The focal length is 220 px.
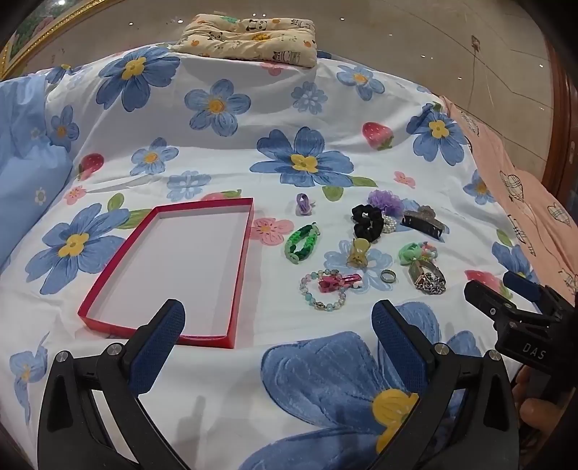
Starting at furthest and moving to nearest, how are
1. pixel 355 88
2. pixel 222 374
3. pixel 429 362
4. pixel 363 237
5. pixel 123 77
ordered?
pixel 355 88
pixel 123 77
pixel 363 237
pixel 222 374
pixel 429 362

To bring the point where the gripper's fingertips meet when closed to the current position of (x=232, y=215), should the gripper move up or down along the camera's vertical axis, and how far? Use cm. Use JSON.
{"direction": "up", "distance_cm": 7.7}

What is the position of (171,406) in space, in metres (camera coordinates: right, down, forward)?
(-0.087, 0.136, 0.125)

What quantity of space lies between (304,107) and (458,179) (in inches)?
21.72

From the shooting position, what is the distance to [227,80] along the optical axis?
496mm

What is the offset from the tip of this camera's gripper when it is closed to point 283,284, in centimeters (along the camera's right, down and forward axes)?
(0.6, 2.4, 14.8)

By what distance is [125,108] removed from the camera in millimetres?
445

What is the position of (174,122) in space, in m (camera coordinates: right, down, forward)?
(-0.288, -0.319, 0.509)

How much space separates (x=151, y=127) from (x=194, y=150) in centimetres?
15.6

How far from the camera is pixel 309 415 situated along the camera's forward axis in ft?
0.45

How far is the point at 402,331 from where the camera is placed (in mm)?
75

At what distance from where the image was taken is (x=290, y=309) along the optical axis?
24.5 cm

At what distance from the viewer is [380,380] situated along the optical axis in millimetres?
157

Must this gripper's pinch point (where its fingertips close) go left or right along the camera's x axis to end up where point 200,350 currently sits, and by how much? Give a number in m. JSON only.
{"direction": "left", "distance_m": 0.069}

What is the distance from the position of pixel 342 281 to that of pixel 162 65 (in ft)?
2.23

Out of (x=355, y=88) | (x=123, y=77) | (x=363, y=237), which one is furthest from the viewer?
(x=355, y=88)

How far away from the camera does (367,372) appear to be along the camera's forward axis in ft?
0.54

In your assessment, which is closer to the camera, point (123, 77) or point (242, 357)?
point (242, 357)

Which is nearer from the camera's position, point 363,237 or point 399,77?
point 363,237

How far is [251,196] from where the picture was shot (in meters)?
0.45

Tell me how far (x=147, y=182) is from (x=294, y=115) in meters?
0.45

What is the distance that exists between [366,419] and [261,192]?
0.43 metres

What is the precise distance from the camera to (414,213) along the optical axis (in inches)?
15.26

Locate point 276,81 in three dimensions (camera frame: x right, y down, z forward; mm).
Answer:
(-5, -451, 530)

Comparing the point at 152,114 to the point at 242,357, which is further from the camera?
the point at 152,114

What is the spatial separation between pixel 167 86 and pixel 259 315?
0.61 m

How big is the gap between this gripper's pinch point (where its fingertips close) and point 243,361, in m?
0.08
